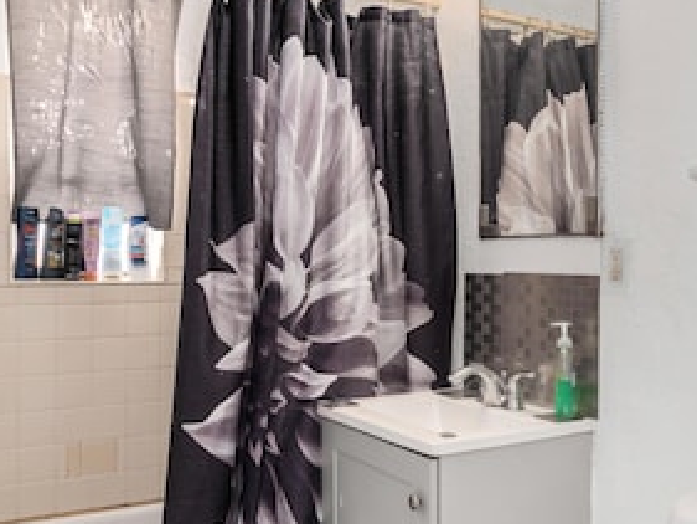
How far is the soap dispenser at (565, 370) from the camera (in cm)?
185.2
